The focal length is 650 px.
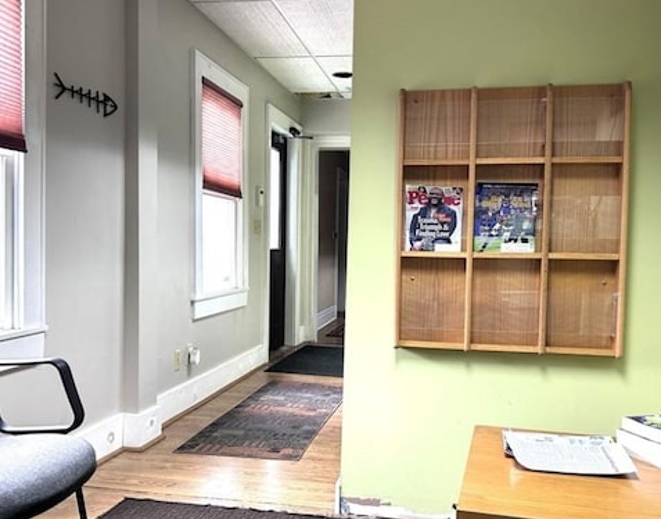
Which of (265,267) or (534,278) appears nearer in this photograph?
(534,278)

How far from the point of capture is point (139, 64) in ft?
10.5

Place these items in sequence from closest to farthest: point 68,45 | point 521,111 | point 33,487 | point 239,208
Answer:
point 33,487
point 521,111
point 68,45
point 239,208

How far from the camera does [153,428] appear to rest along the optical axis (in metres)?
3.36

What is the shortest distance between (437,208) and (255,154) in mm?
3073

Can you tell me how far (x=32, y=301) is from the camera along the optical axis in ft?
8.18

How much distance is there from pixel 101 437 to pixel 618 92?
8.55 ft

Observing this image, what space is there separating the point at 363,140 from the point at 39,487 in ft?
5.06

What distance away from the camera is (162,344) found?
11.8ft

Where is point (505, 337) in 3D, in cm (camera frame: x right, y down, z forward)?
(62, 28, 232)

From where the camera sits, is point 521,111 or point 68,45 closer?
point 521,111

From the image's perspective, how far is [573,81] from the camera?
227cm

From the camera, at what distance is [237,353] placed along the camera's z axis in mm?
4866

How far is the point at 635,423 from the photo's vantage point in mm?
1577

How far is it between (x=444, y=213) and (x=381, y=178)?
259 millimetres

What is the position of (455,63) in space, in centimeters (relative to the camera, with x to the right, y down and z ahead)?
(44, -69, 234)

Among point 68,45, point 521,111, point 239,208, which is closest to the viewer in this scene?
point 521,111

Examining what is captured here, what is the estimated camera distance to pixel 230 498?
2638 millimetres

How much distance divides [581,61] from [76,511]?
249 cm

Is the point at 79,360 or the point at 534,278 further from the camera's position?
the point at 79,360

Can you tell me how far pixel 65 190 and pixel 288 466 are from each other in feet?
5.23

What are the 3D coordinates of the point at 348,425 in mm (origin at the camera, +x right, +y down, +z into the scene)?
(68, 631, 2462)

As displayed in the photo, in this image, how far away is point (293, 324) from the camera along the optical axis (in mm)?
6360
